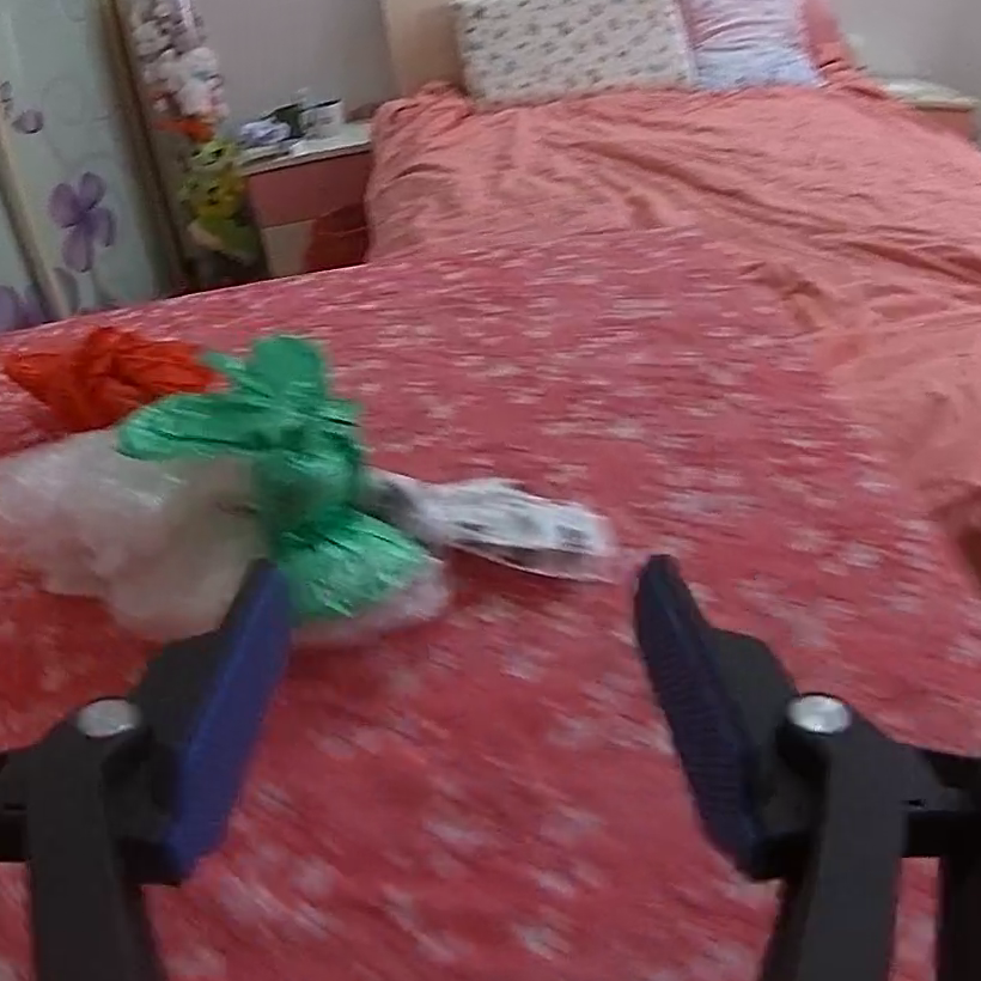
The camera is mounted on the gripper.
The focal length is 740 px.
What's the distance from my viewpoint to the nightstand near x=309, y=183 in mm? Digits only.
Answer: 2017
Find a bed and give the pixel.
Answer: x=829, y=237
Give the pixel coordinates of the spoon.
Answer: No spoon in this image.
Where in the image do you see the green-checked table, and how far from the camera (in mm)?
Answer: Green-checked table not visible.
